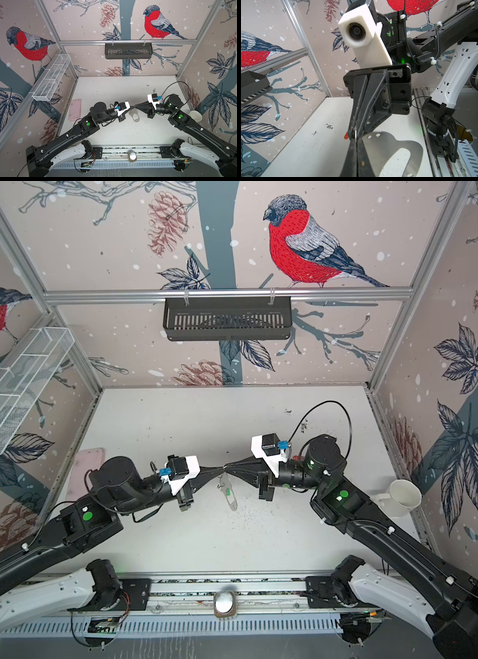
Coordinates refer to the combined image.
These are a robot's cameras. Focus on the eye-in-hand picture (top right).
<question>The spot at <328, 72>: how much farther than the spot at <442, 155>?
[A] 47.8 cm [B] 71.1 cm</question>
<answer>[A] 47.8 cm</answer>
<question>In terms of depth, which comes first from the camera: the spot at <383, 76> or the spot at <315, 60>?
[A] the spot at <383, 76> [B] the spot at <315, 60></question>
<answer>[A] the spot at <383, 76></answer>
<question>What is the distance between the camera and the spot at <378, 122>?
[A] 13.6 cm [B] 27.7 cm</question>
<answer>[A] 13.6 cm</answer>
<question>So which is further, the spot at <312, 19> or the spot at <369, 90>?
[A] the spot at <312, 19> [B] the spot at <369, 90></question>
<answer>[A] the spot at <312, 19></answer>
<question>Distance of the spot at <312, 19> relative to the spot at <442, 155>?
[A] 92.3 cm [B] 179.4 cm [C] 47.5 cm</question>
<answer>[A] 92.3 cm</answer>
